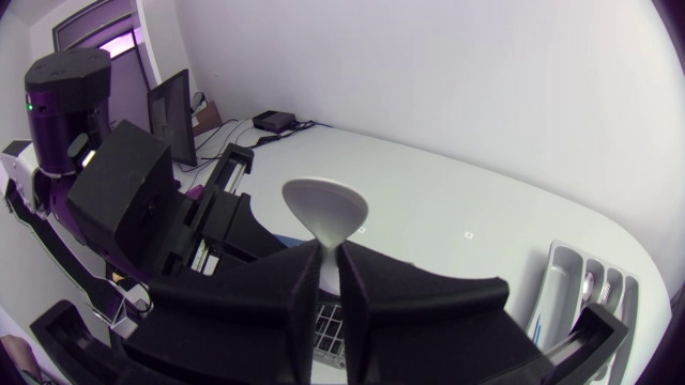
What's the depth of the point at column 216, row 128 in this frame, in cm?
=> 138.3 centimetres
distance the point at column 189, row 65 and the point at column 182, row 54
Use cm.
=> 17.5 centimetres
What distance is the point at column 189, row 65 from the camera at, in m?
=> 2.144 metres
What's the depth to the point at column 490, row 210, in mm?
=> 478 millimetres
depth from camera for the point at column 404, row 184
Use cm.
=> 62.1 centimetres
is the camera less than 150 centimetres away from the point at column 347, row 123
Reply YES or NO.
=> YES
